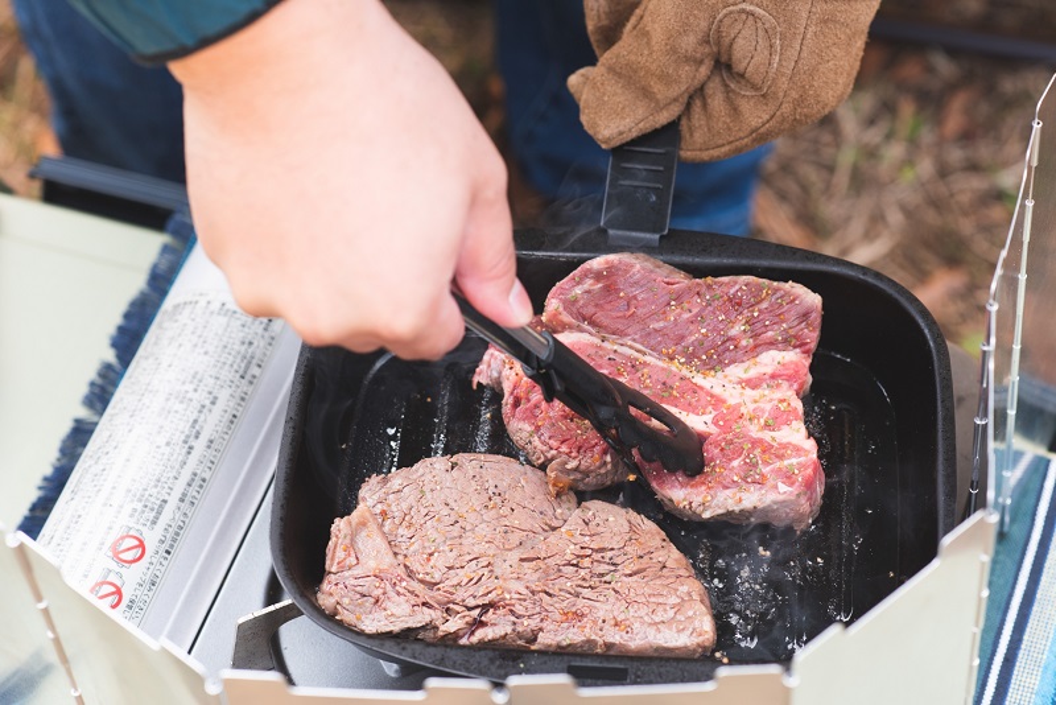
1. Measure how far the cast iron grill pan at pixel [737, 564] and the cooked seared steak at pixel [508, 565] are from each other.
Roughly 8.2 centimetres in a straight line.
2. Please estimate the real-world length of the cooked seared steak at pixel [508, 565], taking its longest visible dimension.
13.0 centimetres.
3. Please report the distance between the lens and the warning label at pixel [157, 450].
Depth: 61.4 centimetres.
